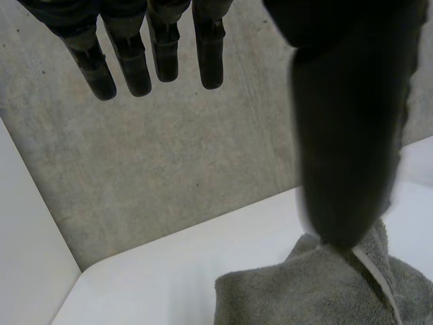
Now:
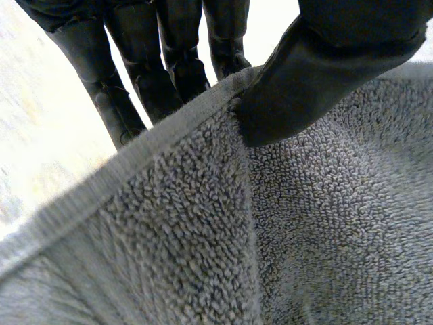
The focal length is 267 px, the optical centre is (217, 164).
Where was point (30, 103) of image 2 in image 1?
out of view
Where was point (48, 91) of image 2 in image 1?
out of view
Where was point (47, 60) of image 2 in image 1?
out of view
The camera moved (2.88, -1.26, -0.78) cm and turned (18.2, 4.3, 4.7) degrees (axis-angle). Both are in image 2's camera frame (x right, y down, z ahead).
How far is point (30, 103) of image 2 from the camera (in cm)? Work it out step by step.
Match in image 1: out of view, so can't triangulate
Depth by eye ≈ 61.1 cm
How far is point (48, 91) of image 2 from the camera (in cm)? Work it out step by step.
Match in image 1: out of view, so can't triangulate
Depth by eye ≈ 61.8 cm
